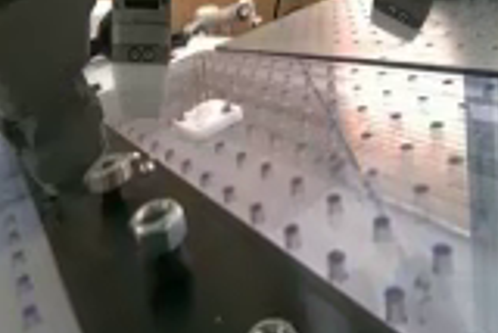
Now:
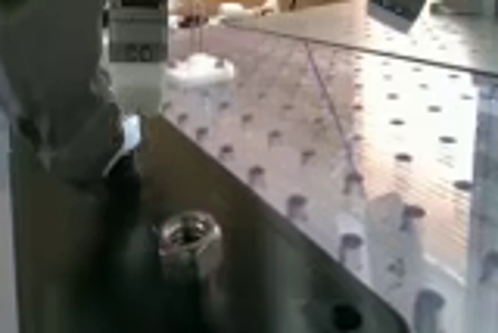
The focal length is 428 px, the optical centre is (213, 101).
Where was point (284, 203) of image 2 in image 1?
[323, 263]
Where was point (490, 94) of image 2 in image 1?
[485, 99]
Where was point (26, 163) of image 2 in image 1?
[74, 266]
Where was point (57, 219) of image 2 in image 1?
[125, 328]
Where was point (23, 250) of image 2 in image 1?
out of view
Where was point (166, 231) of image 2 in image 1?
out of view
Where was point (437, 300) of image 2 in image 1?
out of view
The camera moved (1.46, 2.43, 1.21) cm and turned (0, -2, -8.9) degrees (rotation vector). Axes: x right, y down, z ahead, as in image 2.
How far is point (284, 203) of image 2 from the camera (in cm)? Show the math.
Match in image 1: (323, 263)
Lens distortion: small, but non-square pixels can throw off triangulation
Depth by eye ≈ 13.8 cm
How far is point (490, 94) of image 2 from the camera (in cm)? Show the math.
Match in image 1: (485, 99)
Lens distortion: small
Without the rotation = (485, 99) rotated by (0, 2, 8.9) degrees = (503, 143)
Disparity in y = 143 - 94 = 49 px
Pixels from centre = 143 - 101 = 42 px
Depth = (focal length × move down - pixels from centre × move ahead) / disparity = (428 × 2.43 - 42 × 1.21) / 49 = (1040.04 - 50.82) / 49 = 989.22 / 49 = 20.2 cm
